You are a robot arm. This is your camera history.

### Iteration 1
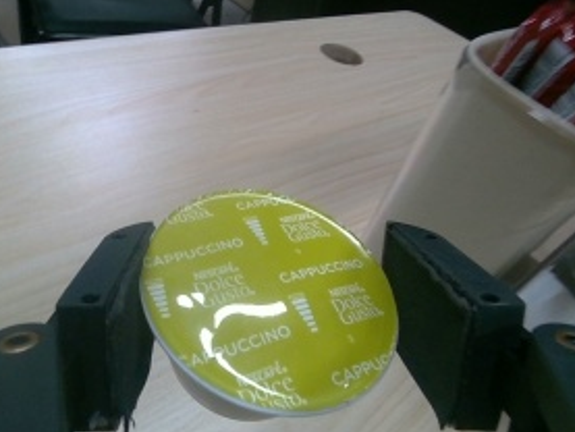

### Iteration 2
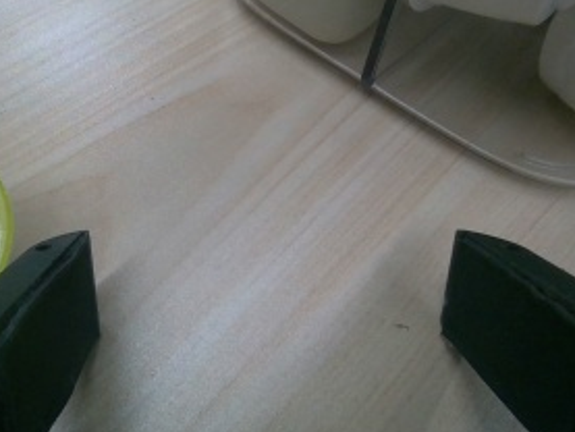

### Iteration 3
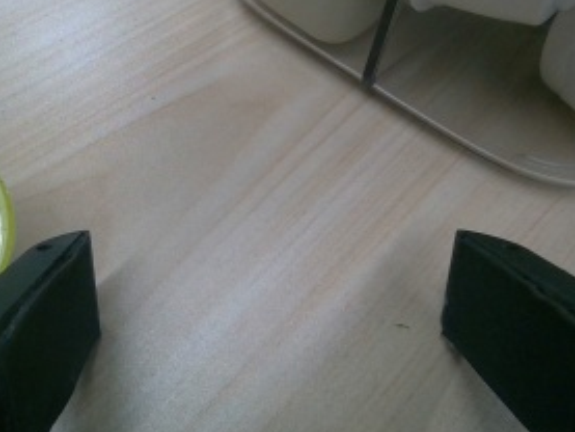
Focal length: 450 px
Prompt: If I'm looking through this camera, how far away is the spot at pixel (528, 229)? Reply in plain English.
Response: Approximately 12.7 cm.

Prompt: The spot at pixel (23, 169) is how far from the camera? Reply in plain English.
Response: Estimated at 11.7 cm.

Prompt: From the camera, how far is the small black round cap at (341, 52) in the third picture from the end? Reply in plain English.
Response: Estimated at 52.2 cm.

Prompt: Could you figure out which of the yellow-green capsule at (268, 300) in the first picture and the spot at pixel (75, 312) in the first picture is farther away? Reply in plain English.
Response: The yellow-green capsule at (268, 300) in the first picture is the more distant one.

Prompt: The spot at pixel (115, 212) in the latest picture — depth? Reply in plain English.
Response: That's 11.4 cm.

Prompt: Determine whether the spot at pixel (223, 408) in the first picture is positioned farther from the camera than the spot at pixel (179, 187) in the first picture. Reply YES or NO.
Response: NO

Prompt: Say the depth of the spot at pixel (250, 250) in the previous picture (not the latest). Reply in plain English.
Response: Its depth is about 11.3 cm.

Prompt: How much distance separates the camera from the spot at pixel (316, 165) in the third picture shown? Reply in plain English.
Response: The depth is 12.9 cm.

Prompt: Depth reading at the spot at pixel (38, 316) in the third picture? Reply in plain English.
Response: Its depth is about 6.3 cm.

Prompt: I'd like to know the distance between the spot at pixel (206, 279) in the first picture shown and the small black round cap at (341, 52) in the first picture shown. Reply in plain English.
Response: Roughly 48.5 cm in a straight line.

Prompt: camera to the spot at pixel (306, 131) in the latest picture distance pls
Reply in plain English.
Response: Maybe 13.5 cm.

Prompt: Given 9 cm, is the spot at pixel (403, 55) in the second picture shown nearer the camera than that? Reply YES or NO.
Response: NO

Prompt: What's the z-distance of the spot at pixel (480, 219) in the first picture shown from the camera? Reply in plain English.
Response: About 20.0 cm.

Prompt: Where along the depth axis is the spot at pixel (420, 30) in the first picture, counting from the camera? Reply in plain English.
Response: It's 65.0 cm away.

